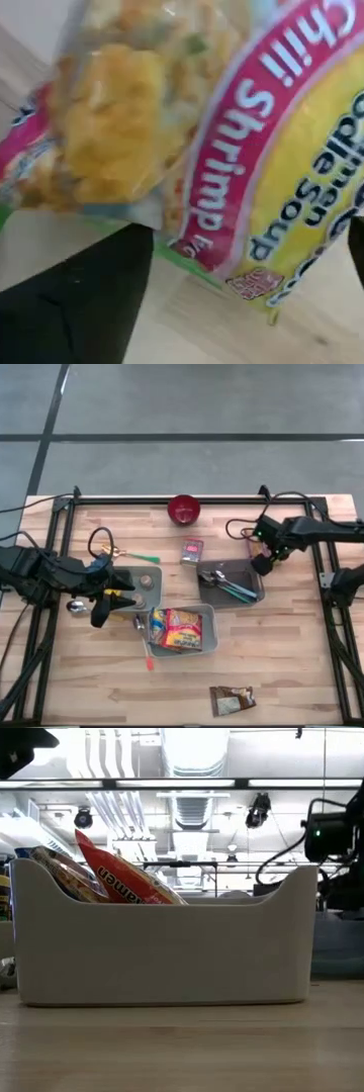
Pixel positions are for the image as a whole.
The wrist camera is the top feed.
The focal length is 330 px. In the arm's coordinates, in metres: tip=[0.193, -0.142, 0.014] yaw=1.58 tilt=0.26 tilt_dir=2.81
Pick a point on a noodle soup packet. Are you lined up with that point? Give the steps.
Noodle soup packet: at (310, 121)
Going straight down, the gripper lands at: (259, 235)
Offset right in the image ~ 0.005 m
Offset up in the image ~ 0.035 m
Image right, in the arm's axes = (cos(yaw), sin(yaw)) = (cos(1.58), sin(1.58)) = (-0.009, 1.000)
Image up, in the arm's axes = (-sin(yaw), cos(yaw)) = (-1.000, -0.009)
Move = offset right * image right + offset up * image up = 0.005 * (-0.009, 1.000) + 0.035 * (-1.000, -0.009) = (-0.035, 0.005) m
Goal = tip + move = (0.193, -0.142) + (-0.035, 0.005) = (0.158, -0.137) m
Length of the move = sqrt((-0.035)**2 + 0.005**2) = 0.035 m
Lined up (within 0.02 m)? 0.035 >= 0.02, so no
